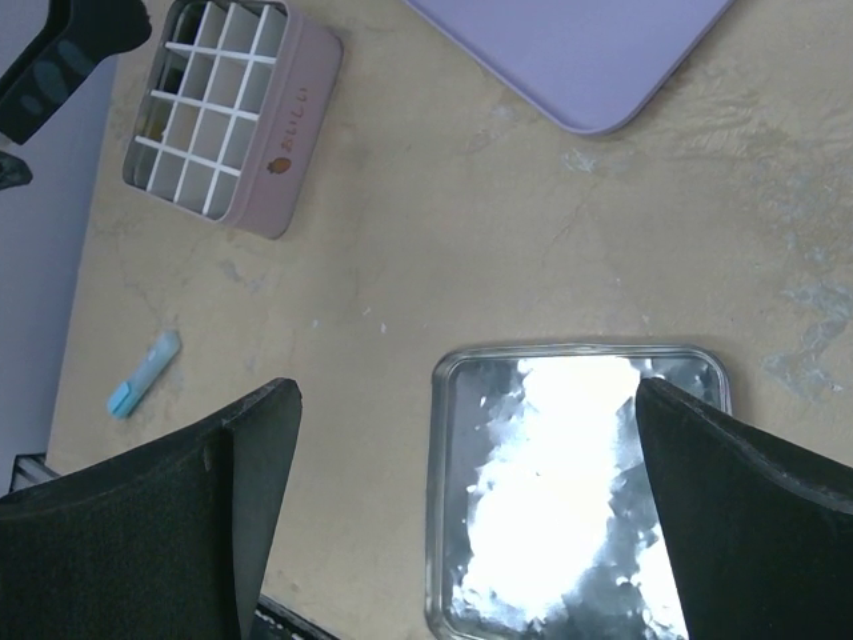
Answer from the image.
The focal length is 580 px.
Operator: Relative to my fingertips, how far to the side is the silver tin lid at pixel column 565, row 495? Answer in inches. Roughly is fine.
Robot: Right by 2in
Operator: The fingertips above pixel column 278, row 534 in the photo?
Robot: Yes
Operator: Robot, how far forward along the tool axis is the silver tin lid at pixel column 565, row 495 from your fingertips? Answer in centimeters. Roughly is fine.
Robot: 5cm
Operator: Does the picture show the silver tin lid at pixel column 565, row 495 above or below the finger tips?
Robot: Below
